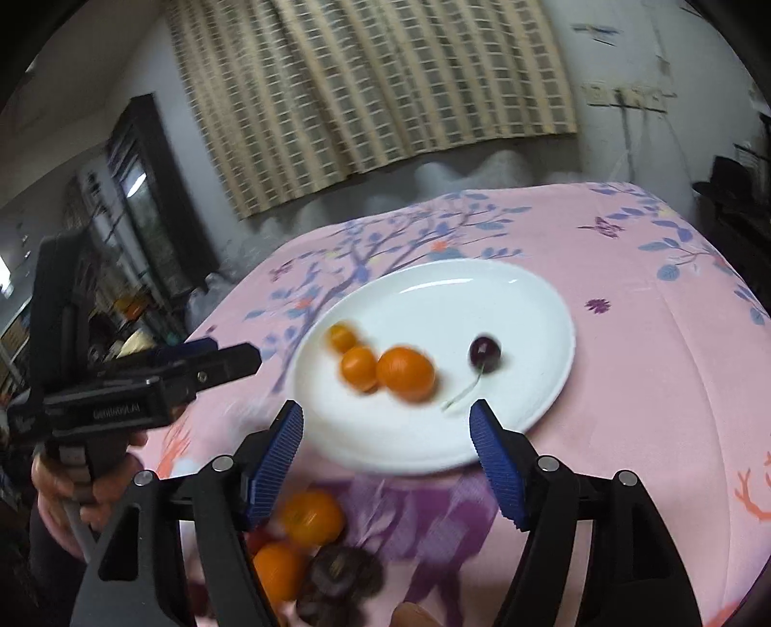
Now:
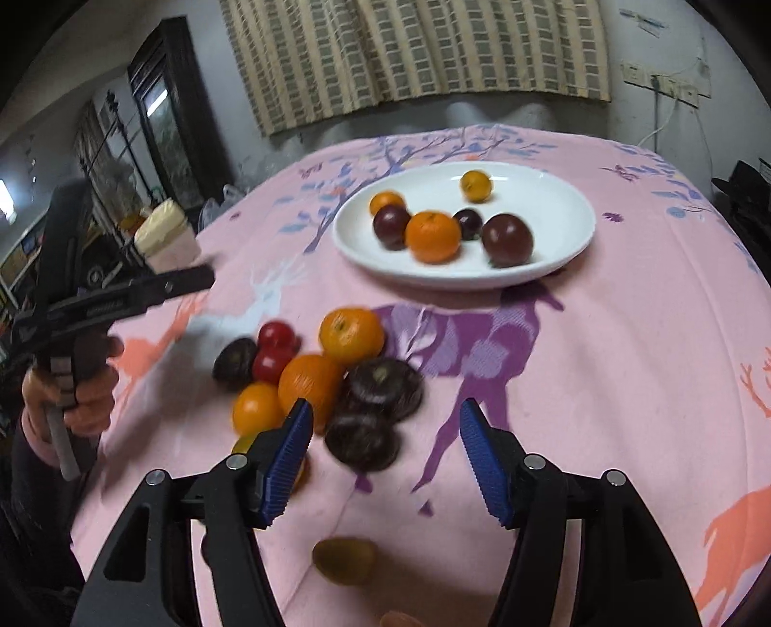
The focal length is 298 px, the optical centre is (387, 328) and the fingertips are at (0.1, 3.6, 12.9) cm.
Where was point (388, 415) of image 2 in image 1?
[345, 604]
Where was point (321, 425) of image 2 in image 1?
[291, 603]
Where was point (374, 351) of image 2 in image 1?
[332, 539]
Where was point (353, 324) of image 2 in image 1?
[310, 515]
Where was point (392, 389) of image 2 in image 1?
[347, 581]
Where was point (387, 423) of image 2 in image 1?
[345, 608]
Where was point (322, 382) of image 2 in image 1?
[284, 576]
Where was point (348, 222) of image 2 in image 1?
[309, 360]
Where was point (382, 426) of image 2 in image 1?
[342, 611]
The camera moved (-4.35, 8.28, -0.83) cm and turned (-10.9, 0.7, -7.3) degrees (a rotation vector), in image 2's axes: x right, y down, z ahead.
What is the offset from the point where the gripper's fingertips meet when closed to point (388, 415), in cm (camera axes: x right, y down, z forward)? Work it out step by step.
Match in image 1: (345, 604)
Lens distortion: too large to triangulate
Depth by eye: about 14.8 cm
Right of the camera = (x - centre x) * depth / focal length = (388 - 387) * 14.8 / 298 = 0.0 cm
Down from the camera = (y - centre y) * depth / focal length = (415 - 328) * 14.8 / 298 = 4.3 cm
From the fingertips = (right, down, depth) - fingertips = (0.0, 4.3, 14.8) - (0.1, 3.6, 12.9) = (-0.1, 0.7, 1.9) cm
Between the fingers? no
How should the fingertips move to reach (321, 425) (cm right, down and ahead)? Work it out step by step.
Match in image 1: (291, 603)
Lens distortion: too large to triangulate
Depth by eye: about 15.1 cm
Right of the camera: about -3.6 cm
Down from the camera: about 5.2 cm
From the fingertips = (right, down, depth) - fingertips = (-3.6, 5.2, 15.1) - (0.1, 3.6, 12.9) = (-3.7, 1.6, 2.2) cm
Between the fingers? no
